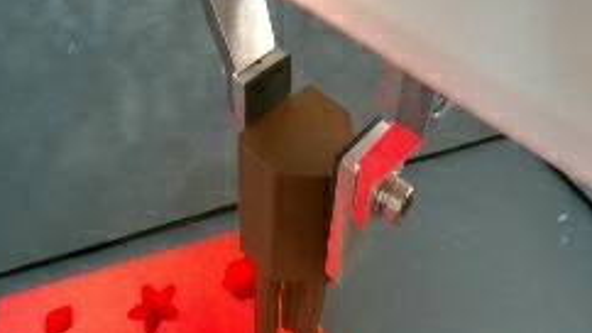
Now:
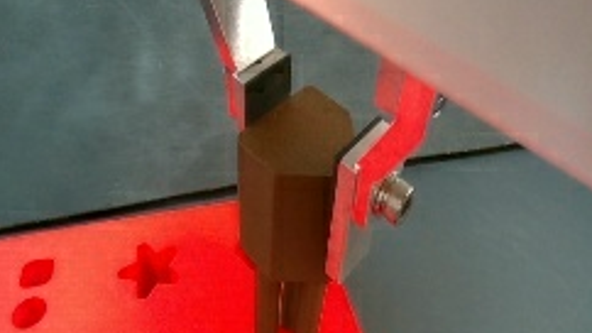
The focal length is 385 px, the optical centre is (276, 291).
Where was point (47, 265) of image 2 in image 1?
[66, 313]
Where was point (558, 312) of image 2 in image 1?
[490, 301]
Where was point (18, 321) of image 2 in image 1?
out of view
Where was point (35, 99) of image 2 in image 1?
[31, 150]
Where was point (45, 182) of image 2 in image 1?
[46, 225]
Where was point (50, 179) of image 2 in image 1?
[50, 222]
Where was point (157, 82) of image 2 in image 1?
[141, 124]
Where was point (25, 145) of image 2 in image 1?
[25, 193]
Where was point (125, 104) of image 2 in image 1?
[114, 146]
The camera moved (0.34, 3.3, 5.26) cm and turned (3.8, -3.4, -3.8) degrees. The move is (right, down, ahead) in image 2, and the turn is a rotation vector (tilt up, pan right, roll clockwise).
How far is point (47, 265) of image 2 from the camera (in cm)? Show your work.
Match in image 1: (66, 313)
Lens distortion: small, but non-square pixels can throw off triangulation
Estimated depth ≈ 24.1 cm
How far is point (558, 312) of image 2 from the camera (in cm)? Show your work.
Match in image 1: (490, 301)
Lens distortion: small
Without the rotation = (490, 301) rotated by (-3.8, 3.4, 3.8) degrees = (520, 343)
Parallax in x = 520 − 558 = -38 px
Pixels from centre = 520 − 276 = 244 px
Depth = (focal length × move right − pixels from centre × move ahead) / parallax = (385 × 0.34 − 244 × 5.26) / (-38) = (130.9 − 1283.44) / (-38) = -1152.54 / (-38) = 30.3 cm
